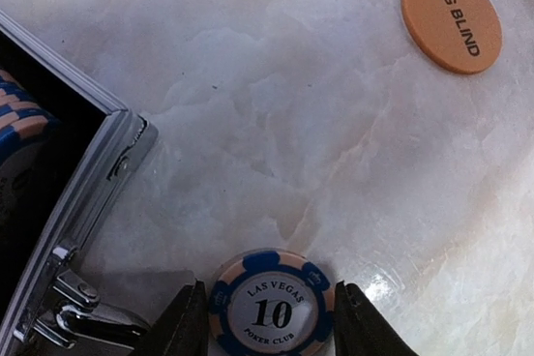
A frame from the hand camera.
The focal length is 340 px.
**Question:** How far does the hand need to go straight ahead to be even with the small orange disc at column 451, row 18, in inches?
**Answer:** 2.4 inches

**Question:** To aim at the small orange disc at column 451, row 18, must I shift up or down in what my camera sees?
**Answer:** up

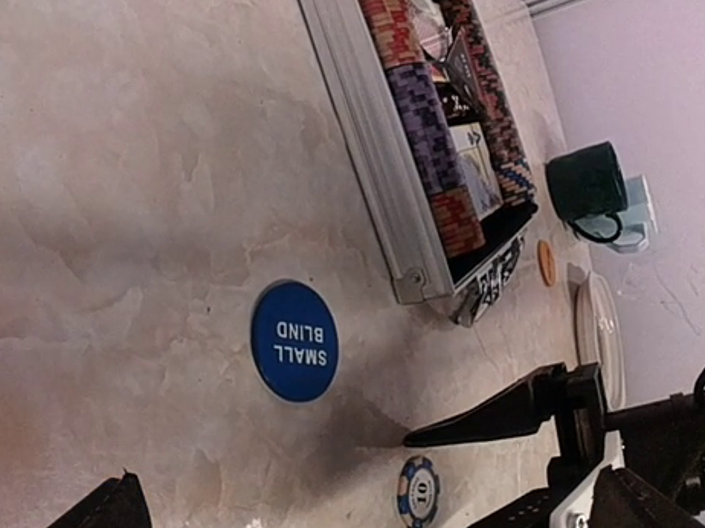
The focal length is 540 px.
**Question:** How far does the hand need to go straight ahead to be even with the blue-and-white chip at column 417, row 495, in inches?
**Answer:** 4.6 inches

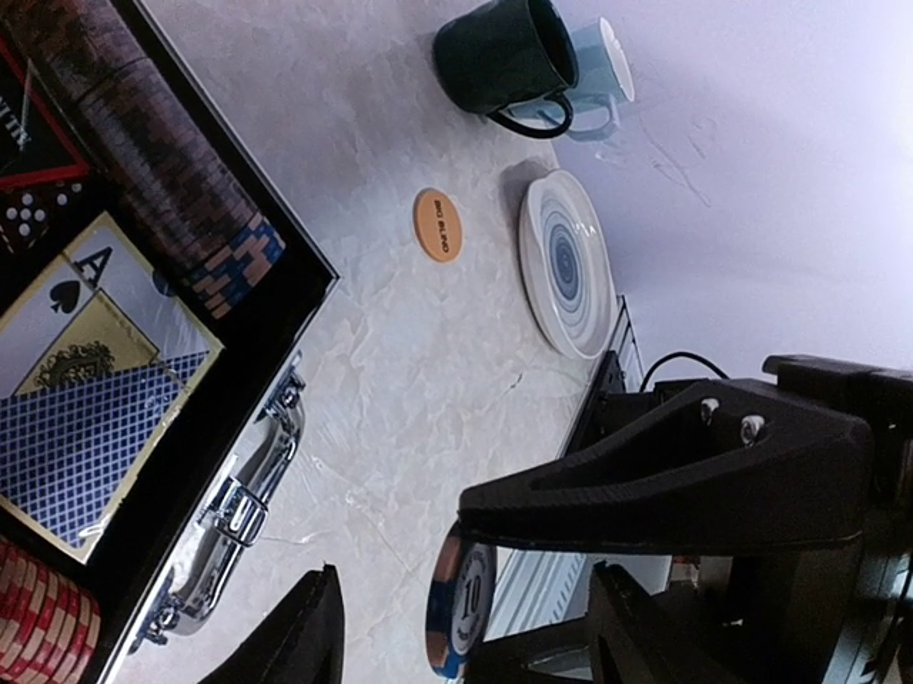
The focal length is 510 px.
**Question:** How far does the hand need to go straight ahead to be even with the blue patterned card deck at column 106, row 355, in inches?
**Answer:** 2.0 inches

